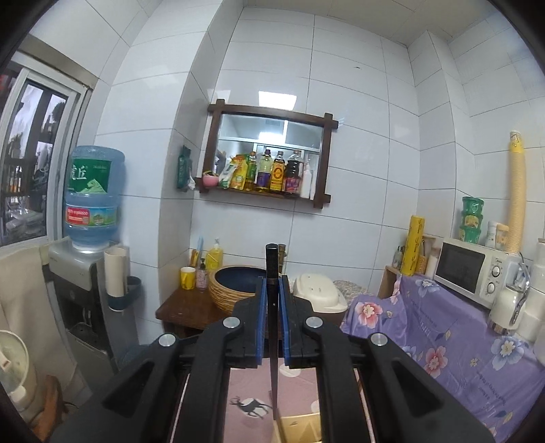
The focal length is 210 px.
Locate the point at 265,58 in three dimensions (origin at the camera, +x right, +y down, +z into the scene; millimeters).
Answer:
(-49, -1139, 1051)

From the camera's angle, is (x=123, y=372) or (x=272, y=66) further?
(x=272, y=66)

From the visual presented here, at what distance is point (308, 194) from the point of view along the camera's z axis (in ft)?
3.631

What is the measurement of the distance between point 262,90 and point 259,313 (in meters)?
1.343

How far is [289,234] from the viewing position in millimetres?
1209

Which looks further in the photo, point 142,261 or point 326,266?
point 326,266

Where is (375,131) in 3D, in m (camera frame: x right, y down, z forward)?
(0.674, -0.644, 1.145)

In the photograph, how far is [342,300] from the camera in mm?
822

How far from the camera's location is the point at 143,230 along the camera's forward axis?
0.772 metres

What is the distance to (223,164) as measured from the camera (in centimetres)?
115.2

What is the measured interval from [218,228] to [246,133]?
1.896 ft

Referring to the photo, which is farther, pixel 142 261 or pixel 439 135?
pixel 439 135

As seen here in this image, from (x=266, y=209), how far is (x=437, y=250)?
1.033m

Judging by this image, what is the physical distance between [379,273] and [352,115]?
106.8cm

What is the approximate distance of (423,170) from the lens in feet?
3.773

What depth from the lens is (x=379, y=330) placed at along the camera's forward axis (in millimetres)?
761

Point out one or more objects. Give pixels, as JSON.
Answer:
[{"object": "dark chopstick", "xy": [272, 340]}]

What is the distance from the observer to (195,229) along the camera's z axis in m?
1.179
